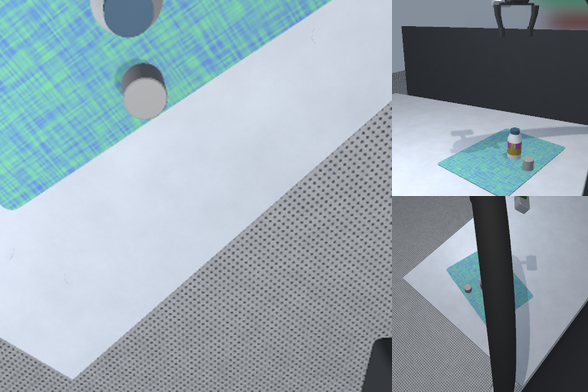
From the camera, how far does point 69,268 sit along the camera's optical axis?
59.0 centimetres

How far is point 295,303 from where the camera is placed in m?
1.723

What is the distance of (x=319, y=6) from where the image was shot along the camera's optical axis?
1.628ft

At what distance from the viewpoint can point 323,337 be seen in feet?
5.892

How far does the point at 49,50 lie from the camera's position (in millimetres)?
481

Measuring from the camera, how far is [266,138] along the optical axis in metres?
0.549

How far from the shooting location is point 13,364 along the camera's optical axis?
1.711m

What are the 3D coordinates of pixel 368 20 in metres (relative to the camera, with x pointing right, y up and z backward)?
(0.127, 0.131, -0.510)

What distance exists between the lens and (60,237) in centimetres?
57.2

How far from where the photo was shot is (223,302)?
66.56 inches
